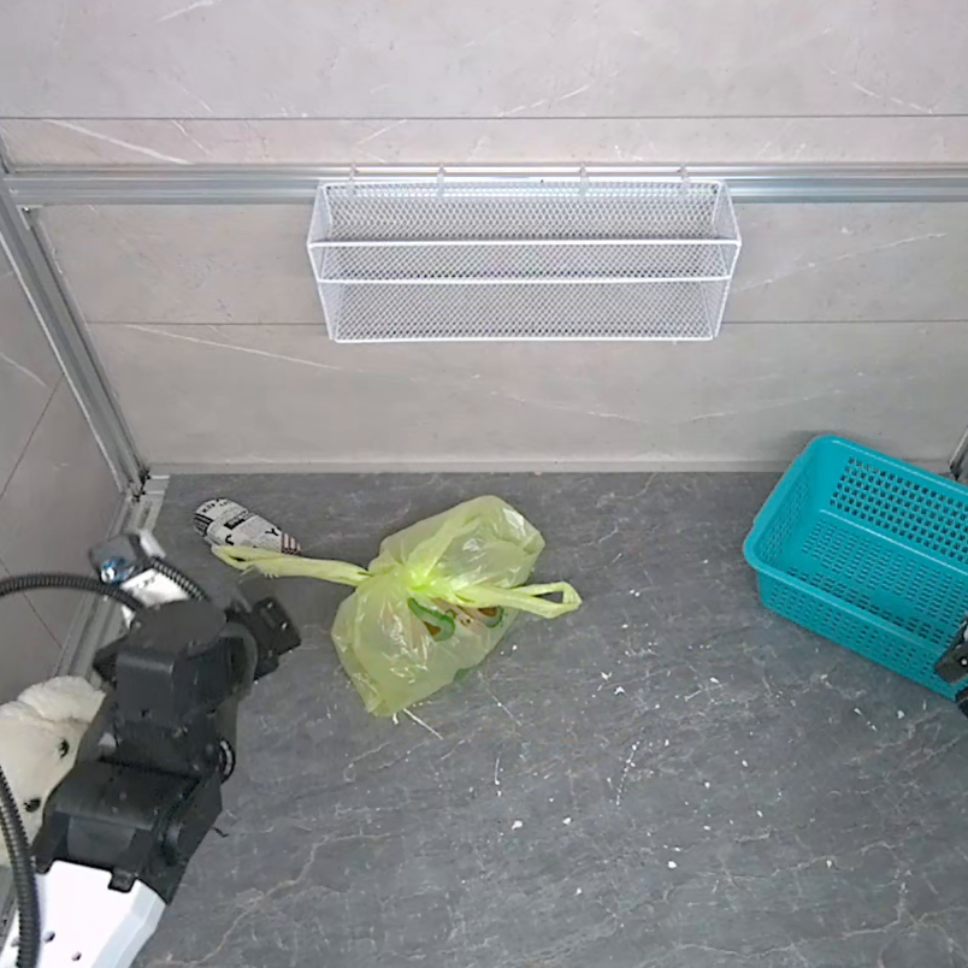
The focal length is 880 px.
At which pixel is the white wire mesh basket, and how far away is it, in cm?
(626, 270), 90.1 cm
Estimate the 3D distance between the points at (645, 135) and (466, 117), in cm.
18.6
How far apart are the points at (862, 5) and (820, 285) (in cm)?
30.7
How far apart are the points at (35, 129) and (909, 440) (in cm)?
114.7
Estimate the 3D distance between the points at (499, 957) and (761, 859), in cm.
28.1
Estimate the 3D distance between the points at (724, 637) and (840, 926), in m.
0.338
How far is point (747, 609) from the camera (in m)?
1.080
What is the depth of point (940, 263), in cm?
101.7
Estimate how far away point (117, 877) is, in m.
0.475
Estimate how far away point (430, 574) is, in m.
0.963
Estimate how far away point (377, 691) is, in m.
0.996
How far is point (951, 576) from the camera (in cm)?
111.9
